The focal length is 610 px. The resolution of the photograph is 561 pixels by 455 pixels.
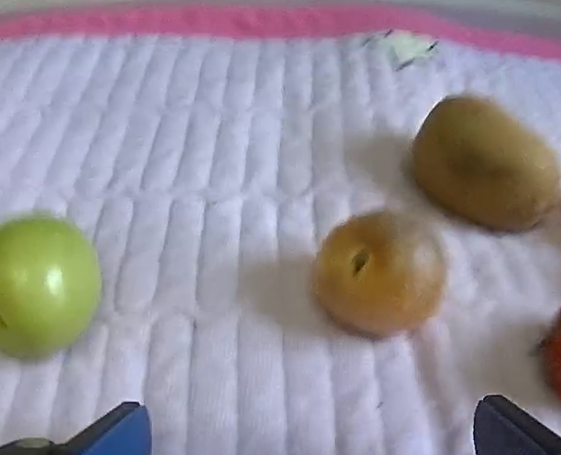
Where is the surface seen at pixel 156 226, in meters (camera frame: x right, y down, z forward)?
(-0.052, -0.001, 0.250)

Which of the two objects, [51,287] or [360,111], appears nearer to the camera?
[51,287]

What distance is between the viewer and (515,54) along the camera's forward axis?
38.7 centimetres

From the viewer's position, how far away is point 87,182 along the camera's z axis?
0.268m

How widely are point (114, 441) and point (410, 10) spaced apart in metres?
0.373

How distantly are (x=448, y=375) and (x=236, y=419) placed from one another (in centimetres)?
7.4

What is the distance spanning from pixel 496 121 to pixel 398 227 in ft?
0.275

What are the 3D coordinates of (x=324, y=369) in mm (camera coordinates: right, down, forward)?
(15, 48, 203)

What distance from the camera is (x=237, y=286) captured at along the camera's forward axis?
0.229 meters

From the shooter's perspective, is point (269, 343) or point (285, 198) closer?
point (269, 343)

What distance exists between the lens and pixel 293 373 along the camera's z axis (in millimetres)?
201

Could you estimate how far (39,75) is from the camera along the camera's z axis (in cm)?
33.7

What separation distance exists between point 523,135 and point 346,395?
0.137 meters

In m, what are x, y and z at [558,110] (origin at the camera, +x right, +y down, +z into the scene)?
(0.166, -0.072, 0.336)

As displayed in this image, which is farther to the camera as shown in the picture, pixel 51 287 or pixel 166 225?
pixel 166 225

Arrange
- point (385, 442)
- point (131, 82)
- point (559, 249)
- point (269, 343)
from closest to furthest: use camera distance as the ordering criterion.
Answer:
1. point (385, 442)
2. point (269, 343)
3. point (559, 249)
4. point (131, 82)

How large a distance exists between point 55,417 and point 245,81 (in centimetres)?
21.8

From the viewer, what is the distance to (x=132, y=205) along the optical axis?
258 millimetres

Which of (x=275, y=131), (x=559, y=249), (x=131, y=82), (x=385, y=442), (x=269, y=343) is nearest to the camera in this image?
(x=385, y=442)

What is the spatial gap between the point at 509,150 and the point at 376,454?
138mm

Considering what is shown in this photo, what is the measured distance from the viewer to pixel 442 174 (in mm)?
257

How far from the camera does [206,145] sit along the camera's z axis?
292 millimetres

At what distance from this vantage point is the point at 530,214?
0.801ft
